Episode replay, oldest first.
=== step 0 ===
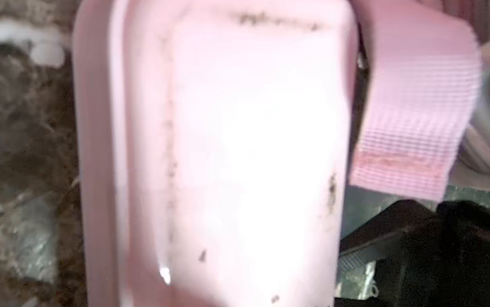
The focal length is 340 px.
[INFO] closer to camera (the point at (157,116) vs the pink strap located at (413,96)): the point at (157,116)
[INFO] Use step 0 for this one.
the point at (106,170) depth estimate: 71 mm
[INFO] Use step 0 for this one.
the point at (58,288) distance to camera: 86 mm
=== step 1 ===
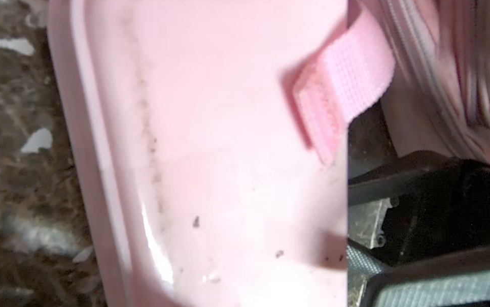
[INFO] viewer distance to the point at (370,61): 122 mm
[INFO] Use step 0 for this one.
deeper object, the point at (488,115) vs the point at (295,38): the point at (488,115)
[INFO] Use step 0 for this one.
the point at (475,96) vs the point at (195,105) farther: the point at (475,96)
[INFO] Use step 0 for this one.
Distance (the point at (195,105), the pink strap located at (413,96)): 70 mm
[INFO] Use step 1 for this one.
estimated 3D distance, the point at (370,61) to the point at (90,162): 92 mm
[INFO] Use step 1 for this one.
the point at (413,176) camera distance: 173 mm
